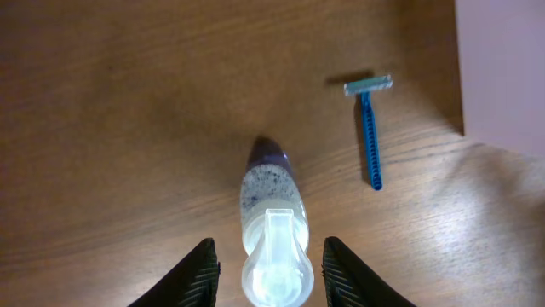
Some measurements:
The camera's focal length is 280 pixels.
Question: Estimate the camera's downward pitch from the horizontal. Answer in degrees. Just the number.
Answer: 77

